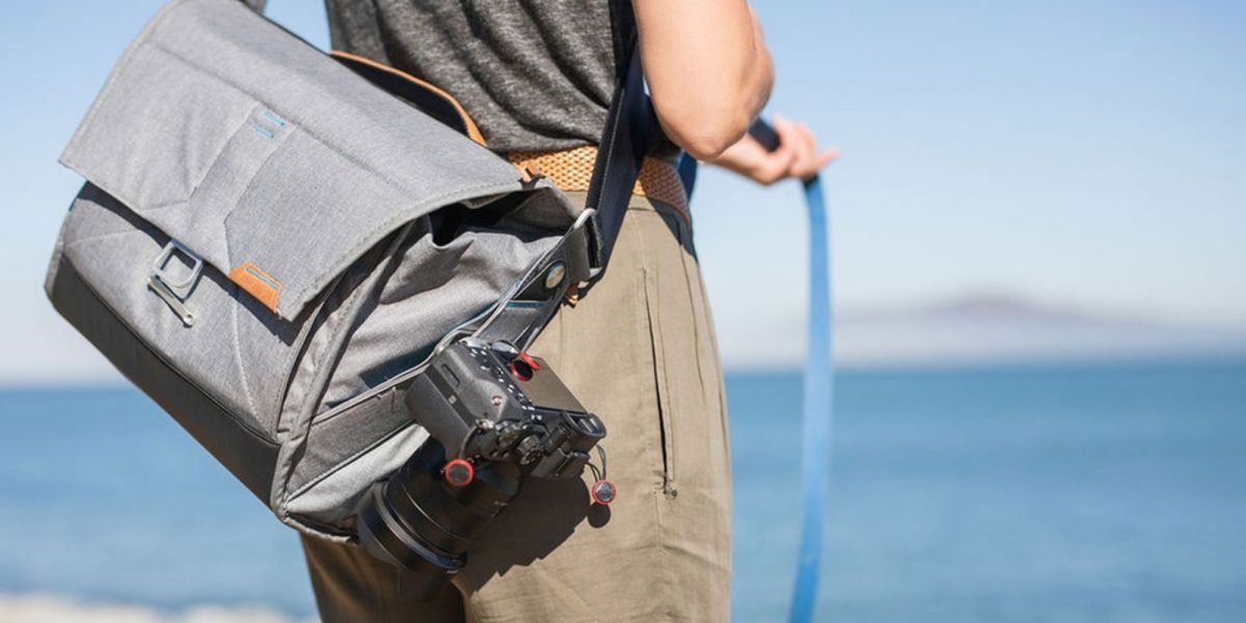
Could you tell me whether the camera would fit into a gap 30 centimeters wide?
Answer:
Yes.
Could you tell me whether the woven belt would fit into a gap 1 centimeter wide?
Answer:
No.
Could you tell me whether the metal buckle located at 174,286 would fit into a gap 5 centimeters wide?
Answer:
Yes.
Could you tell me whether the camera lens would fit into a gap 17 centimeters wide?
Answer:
Yes.
